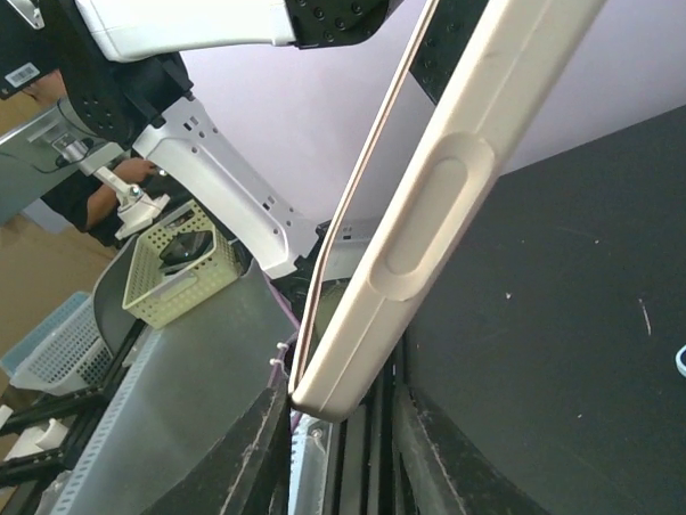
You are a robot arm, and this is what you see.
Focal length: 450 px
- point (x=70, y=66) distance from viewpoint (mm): 356
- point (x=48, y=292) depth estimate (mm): 2919
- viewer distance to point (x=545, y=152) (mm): 686
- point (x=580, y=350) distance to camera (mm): 413
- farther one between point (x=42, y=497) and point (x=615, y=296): point (x=42, y=497)
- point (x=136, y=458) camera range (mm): 605
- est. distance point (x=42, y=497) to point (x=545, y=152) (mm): 912
